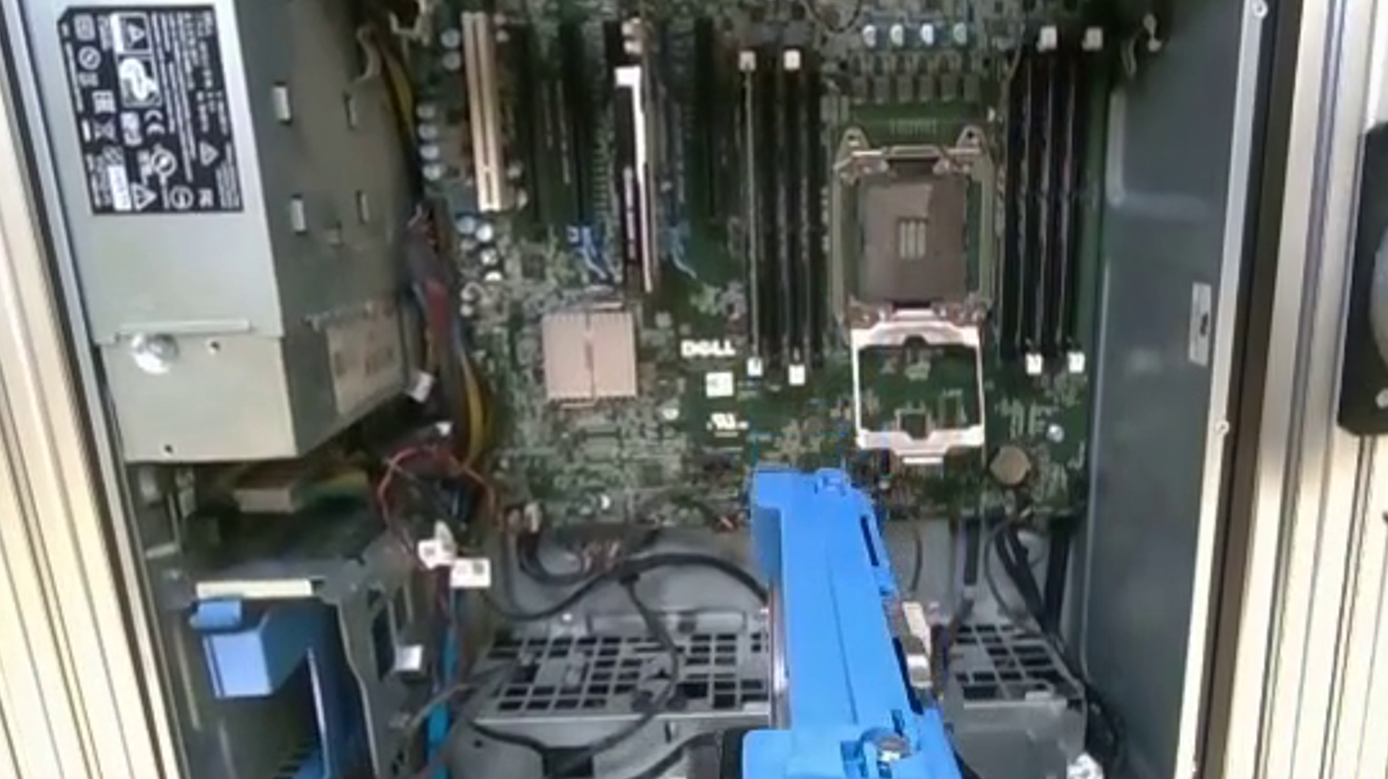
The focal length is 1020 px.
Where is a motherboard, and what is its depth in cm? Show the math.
Pixel: (762, 186)
Edge pixels: (425, 190), (1098, 183)
Apparent size = sqrt((1098 - 425)**2 + (190 - 183)**2) = 673 px
Real size ~ 32.0 cm
Distance = focal length * real size / apparent size = 1020 * 32.0 / 673 = 48.5 cm
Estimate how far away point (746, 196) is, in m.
0.48
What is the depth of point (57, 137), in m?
0.33
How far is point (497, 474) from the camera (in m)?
0.51
